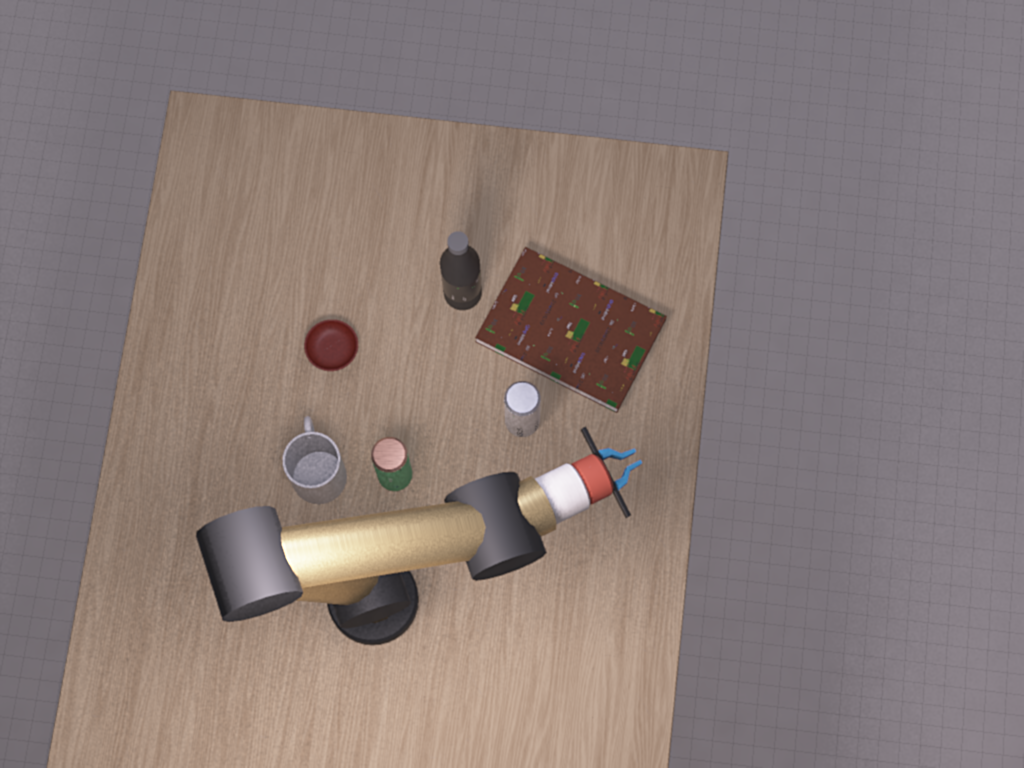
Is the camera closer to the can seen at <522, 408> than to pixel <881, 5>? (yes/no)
Yes
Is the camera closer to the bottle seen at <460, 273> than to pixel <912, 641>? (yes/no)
Yes
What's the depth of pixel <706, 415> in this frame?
3.66 meters
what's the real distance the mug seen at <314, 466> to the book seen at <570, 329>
0.44 meters
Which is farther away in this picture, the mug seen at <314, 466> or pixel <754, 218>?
Pixel <754, 218>
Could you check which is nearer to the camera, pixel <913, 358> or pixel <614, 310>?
Pixel <614, 310>
